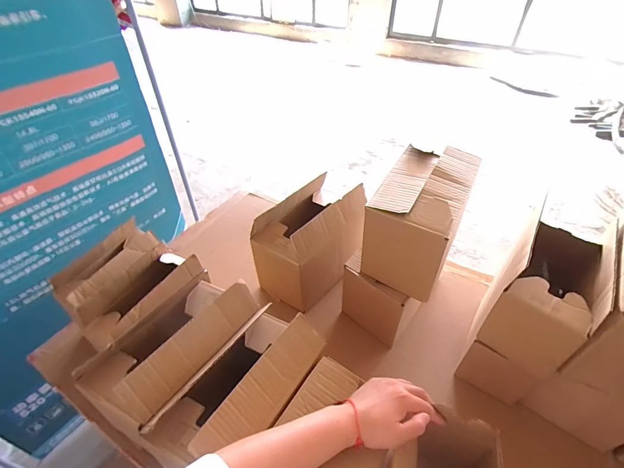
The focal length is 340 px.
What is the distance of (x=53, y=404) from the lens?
3.700 ft

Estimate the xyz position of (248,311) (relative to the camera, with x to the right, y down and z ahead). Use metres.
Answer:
(-0.104, 0.127, 0.554)

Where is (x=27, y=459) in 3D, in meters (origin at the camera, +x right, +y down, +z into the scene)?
(-1.007, 0.799, 1.195)

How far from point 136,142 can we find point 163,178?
0.15 meters

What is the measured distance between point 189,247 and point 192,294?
1.150 feet

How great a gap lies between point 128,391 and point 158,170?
0.83 metres

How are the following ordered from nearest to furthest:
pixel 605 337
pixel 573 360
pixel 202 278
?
pixel 605 337 → pixel 573 360 → pixel 202 278

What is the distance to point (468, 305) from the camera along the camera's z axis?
75.2 cm

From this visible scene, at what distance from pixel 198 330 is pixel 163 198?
0.80 m

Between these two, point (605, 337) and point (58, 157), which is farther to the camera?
point (58, 157)

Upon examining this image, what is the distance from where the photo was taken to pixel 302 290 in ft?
2.28

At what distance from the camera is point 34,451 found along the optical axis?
1.16 m

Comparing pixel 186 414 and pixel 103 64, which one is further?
pixel 103 64

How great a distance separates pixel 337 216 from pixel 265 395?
14.44 inches

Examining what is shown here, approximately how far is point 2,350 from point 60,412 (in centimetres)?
36.7

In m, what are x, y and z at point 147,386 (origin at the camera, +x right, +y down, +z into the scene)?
(-0.213, 0.198, 0.438)

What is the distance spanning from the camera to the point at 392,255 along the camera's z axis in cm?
55.3

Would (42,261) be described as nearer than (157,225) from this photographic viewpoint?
Yes

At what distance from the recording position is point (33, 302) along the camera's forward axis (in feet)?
3.13

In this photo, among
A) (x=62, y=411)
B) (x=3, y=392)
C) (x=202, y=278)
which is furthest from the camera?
(x=62, y=411)

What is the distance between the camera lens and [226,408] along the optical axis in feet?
1.35

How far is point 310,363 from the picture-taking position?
496 mm

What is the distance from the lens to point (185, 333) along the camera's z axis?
47.7 centimetres
